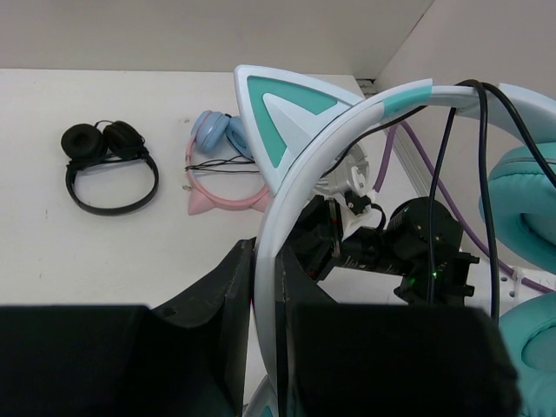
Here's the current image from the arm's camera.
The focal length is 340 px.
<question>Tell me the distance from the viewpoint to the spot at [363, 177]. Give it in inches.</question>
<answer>Approx. 14.1 inches</answer>
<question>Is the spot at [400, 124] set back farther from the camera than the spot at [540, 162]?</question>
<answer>Yes</answer>
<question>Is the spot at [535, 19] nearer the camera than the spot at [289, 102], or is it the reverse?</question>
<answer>The spot at [289, 102]</answer>
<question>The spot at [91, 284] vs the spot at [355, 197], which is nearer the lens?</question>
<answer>The spot at [355, 197]</answer>
